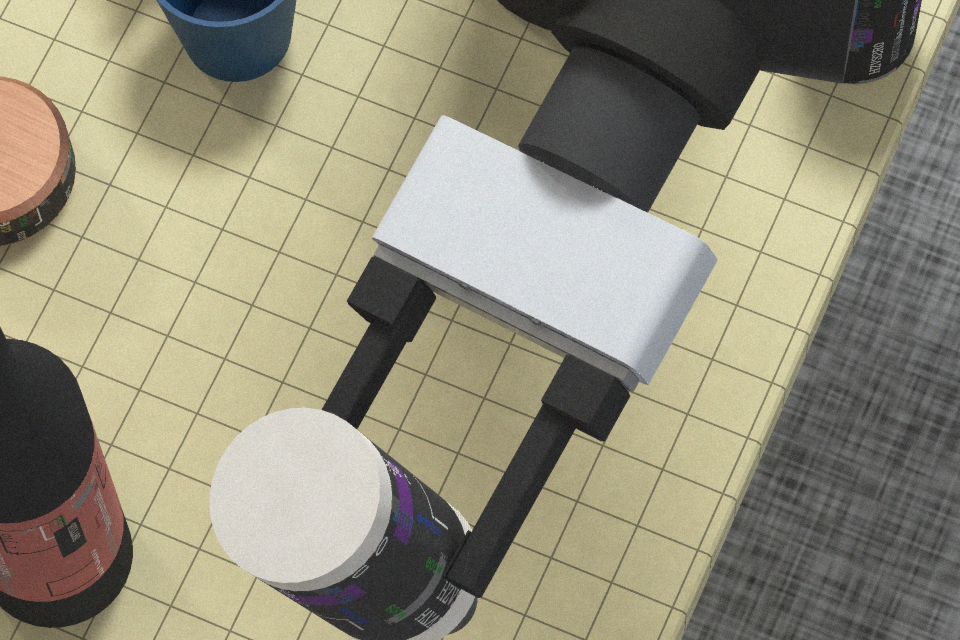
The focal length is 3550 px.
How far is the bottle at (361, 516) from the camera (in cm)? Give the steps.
Real size ≈ 6.6 cm
Edges: (294, 601), (402, 466)
Apparent size = √((402 − 294)² + (601 − 466)²) = 173 px
Depth = focal length × real size / apparent size = 3550 × 6.6 / 173 = 135.4 cm
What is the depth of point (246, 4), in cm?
188.1
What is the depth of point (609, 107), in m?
1.405
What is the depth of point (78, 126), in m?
1.860
